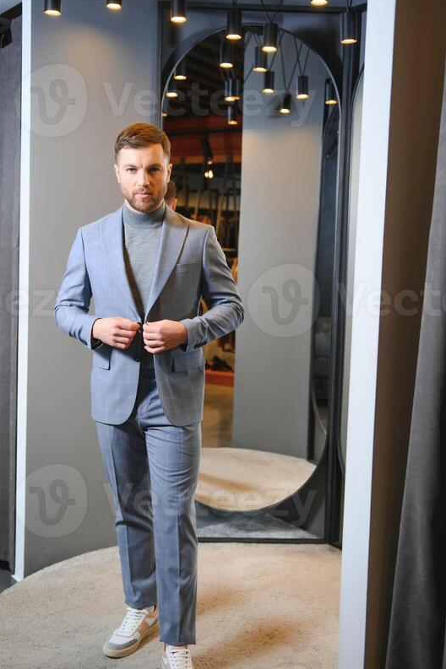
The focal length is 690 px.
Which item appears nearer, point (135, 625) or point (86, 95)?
point (135, 625)

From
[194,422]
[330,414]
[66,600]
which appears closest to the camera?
[194,422]

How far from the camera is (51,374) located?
9.24ft

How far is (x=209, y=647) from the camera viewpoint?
2.24 meters

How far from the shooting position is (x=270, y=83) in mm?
2891

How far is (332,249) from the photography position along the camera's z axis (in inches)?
116

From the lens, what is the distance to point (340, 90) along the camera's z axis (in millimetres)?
2888

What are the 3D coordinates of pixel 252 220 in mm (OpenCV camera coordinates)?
(125, -489, 2937)

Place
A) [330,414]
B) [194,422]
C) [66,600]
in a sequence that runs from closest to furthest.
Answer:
[194,422], [66,600], [330,414]

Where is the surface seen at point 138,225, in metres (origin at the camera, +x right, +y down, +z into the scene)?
(-0.26, -0.33, 2.09)

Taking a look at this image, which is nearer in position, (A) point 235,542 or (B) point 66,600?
(B) point 66,600

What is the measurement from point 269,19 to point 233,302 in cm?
146

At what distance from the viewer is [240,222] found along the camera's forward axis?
2914 mm

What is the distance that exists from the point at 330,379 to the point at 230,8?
1612 millimetres

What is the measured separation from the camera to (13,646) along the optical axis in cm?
222

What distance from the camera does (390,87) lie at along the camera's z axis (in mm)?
1362

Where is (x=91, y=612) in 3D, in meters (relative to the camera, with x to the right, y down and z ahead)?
(-0.47, 0.99, 2.45)

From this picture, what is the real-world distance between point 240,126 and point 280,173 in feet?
0.87

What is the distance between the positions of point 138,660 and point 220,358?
1.24 metres

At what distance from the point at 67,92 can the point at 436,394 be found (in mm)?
2037

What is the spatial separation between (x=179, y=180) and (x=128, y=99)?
1.29ft

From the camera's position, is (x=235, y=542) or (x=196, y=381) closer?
(x=196, y=381)

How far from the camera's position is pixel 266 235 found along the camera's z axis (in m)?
2.96
